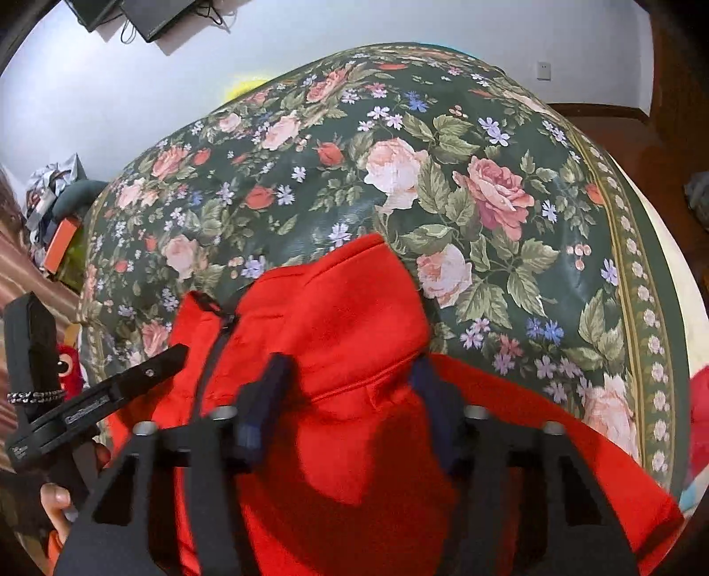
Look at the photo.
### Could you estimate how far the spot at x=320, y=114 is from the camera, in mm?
200 millimeters

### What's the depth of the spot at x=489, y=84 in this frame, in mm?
186 millimeters

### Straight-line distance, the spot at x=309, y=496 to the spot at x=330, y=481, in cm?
1.0 centimeters

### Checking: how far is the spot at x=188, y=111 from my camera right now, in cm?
82.5 centimeters

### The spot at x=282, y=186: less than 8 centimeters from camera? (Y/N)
N

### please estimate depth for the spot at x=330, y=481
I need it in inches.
3.0 inches

